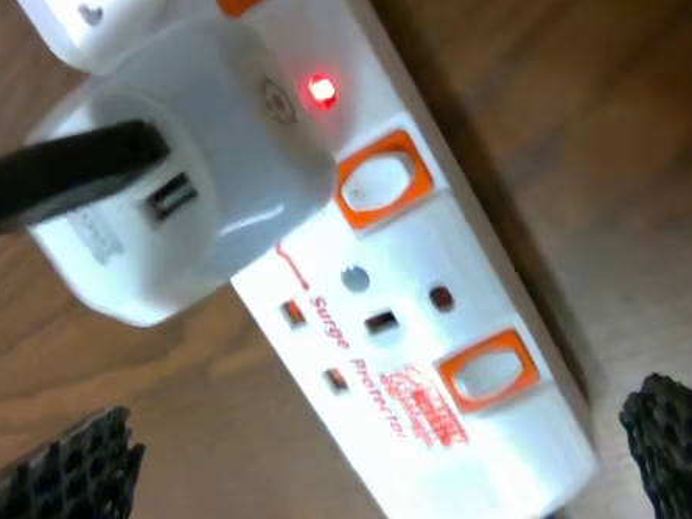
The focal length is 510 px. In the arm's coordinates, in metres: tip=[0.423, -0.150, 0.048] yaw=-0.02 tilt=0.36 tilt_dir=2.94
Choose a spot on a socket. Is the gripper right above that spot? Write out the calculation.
Socket: pixel (397, 285)
Where the gripper would land: (414, 335)
Gap right in the image ≈ -0.005 m
Gap up in the image ≈ 0.014 m
Image right, in the arm's axes = (cos(yaw), sin(yaw)) = (cos(-0.02), sin(-0.02)) = (1.000, -0.020)
Image up, in the arm's axes = (-sin(yaw), cos(yaw)) = (0.020, 1.000)
Move = gap right × image right + gap up × image up = -0.005 × (1.000, -0.020) + 0.014 × (0.020, 1.000) = (-0.005, 0.014) m
New position = tip + move = (0.423, -0.150) + (-0.005, 0.014) = (0.418, -0.136) m
Distance to move = √((-0.005)² + 0.014²) = 0.015 m
Lined up (within 0.02 m)? 0.015 < 0.02, so yes
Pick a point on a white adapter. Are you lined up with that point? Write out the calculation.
White adapter: pixel (171, 191)
Where the gripper would land: (414, 335)
Gap right in the image ≈ -0.037 m
Gap up in the image ≈ 0.043 m
Image right, in the arm's axes = (cos(yaw), sin(yaw)) = (cos(-0.02), sin(-0.02)) = (1.000, -0.020)
Image up, in the arm's axes = (-sin(yaw), cos(yaw)) = (0.020, 1.000)
Move = gap right × image right + gap up × image up = -0.037 × (1.000, -0.020) + 0.043 × (0.020, 1.000) = (-0.036, 0.044) m
New position = tip + move = (0.423, -0.150) + (-0.036, 0.044) = (0.387, -0.106) m
Distance to move = √((-0.036)² + 0.044²) = 0.057 m
Lined up (within 0.02 m)? 0.057 ≥ 0.02, so no
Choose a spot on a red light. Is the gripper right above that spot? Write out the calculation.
Red light: pixel (321, 89)
Where the gripper would land: (414, 335)
Gap right in the image ≈ -0.023 m
Gap up in the image ≈ 0.061 m
Image right, in the arm's axes = (cos(yaw), sin(yaw)) = (cos(-0.02), sin(-0.02)) = (1.000, -0.020)
Image up, in the arm's axes = (-sin(yaw), cos(yaw)) = (0.020, 1.000)
Move = gap right × image right + gap up × image up = -0.023 × (1.000, -0.020) + 0.061 × (0.020, 1.000) = (-0.022, 0.061) m
New position = tip + move = (0.423, -0.150) + (-0.022, 0.061) = (0.401, -0.089) m
Distance to move = √((-0.022)² + 0.061²) = 0.065 m
Lined up (within 0.02 m)? 0.065 ≥ 0.02, so no
